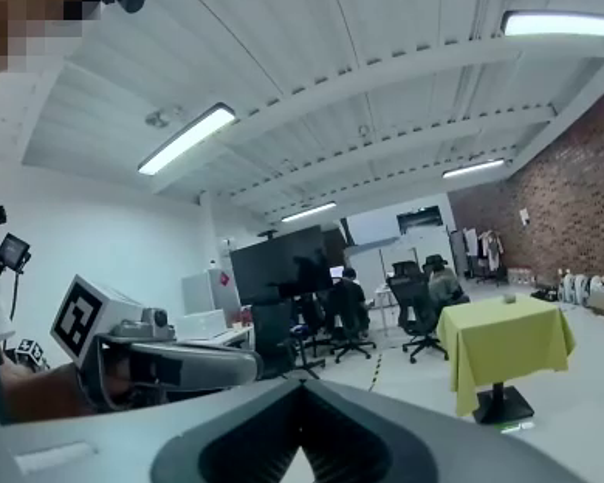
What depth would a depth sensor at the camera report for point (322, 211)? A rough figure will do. 545 cm.
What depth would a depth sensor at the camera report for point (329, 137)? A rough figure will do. 299 cm.
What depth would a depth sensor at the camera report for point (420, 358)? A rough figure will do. 230 cm.
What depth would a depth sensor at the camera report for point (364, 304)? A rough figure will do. 329 cm.
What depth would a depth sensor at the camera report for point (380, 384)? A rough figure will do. 196 cm.
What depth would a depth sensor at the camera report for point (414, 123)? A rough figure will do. 286 cm.
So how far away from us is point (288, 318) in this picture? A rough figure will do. 227 cm.
